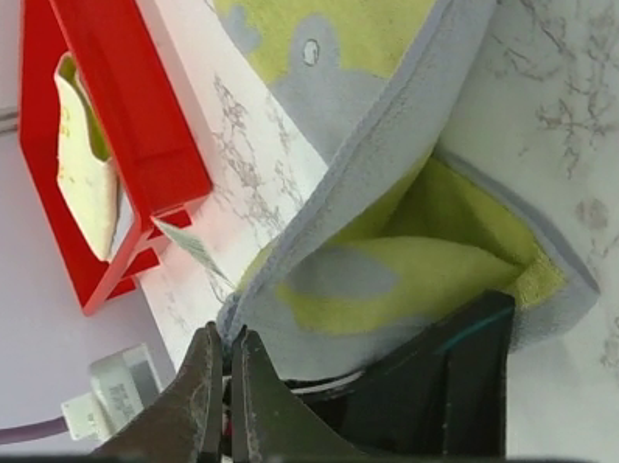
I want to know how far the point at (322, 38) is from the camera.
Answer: roughly 35.2 cm
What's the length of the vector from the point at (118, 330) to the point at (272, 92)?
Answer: roughly 56.9 cm
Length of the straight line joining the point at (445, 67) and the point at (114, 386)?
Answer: roughly 17.2 cm
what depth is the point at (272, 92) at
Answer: roughly 40.8 cm
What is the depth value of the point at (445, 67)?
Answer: roughly 23.2 cm
